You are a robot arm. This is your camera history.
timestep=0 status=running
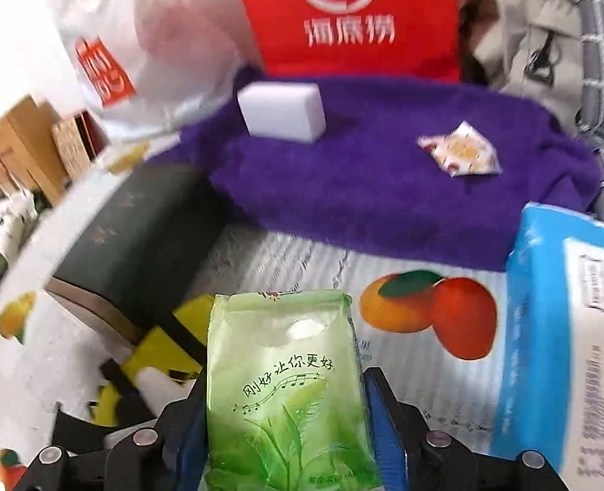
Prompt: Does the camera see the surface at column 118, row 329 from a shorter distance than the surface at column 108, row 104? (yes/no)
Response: Yes

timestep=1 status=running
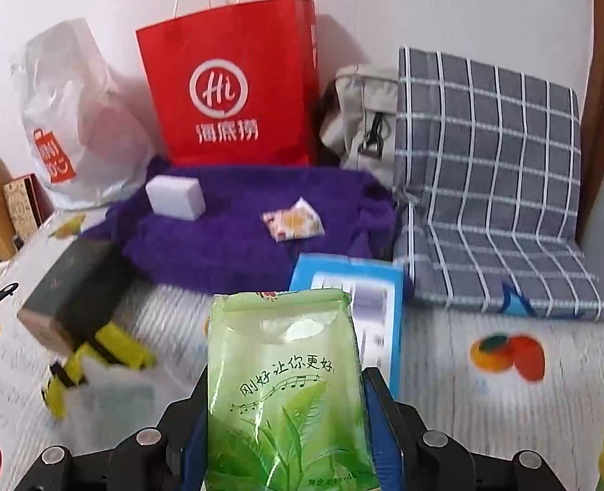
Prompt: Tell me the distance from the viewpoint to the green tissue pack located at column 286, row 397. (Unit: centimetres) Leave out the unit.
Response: 8.9

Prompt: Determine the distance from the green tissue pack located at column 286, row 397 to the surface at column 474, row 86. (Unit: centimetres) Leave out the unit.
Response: 39.0

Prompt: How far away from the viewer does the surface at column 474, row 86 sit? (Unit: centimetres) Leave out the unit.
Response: 32.2

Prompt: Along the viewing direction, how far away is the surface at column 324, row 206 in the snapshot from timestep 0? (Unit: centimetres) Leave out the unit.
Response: 20.6

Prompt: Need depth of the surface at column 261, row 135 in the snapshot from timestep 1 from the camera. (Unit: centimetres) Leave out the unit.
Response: 44.7

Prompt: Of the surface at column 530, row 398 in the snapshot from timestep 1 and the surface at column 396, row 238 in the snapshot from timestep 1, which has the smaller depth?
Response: surface at column 530, row 398 in the snapshot from timestep 1

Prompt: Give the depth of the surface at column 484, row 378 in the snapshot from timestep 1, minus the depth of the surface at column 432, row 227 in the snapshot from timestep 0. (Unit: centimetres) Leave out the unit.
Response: 5.4

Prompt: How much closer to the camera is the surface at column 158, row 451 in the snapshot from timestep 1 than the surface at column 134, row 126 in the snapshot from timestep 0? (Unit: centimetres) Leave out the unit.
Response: 34.9

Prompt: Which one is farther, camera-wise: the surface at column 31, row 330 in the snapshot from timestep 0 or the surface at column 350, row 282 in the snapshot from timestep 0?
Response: surface at column 31, row 330 in the snapshot from timestep 0

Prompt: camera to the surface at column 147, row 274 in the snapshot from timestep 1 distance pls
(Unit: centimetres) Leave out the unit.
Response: 34.1

